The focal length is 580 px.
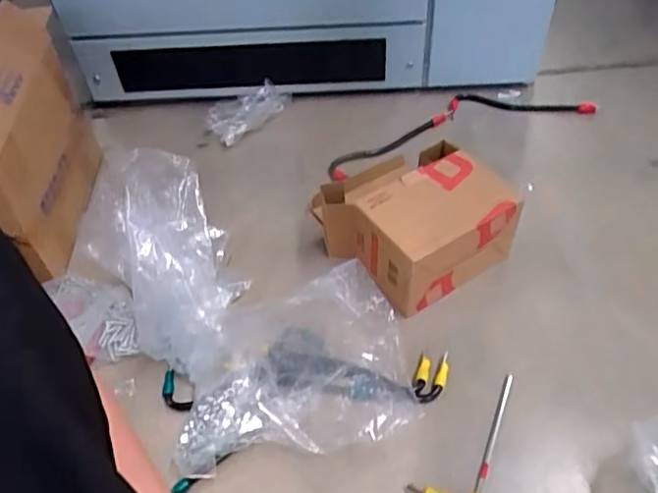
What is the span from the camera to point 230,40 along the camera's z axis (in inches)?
39.12

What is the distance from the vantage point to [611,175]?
888mm

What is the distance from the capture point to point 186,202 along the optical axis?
0.67 metres

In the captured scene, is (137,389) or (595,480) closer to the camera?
(595,480)

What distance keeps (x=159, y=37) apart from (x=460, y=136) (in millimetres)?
546

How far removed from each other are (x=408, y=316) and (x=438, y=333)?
4.8 cm

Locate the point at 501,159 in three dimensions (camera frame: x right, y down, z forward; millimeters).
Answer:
(263, -133, 882)

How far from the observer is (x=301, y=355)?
669mm

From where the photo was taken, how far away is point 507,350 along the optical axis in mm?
677

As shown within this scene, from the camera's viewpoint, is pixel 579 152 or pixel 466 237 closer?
pixel 466 237

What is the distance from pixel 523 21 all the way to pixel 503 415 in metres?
0.65

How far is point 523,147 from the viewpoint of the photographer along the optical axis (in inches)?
36.00

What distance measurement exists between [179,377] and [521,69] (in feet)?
2.50

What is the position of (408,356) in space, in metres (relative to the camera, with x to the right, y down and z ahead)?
(0.095, 0.133, 0.694)

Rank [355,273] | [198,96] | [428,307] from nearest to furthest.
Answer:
[355,273], [428,307], [198,96]

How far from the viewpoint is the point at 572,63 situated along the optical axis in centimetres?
110.1

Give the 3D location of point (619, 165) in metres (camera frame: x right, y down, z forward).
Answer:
(0.452, -0.126, 0.899)

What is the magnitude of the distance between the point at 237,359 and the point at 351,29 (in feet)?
2.17

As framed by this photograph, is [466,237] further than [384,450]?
Yes

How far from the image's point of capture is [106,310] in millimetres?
749

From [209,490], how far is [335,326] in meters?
0.23

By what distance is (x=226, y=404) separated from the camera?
640 millimetres

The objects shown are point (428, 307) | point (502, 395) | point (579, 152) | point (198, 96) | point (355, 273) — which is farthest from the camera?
point (198, 96)
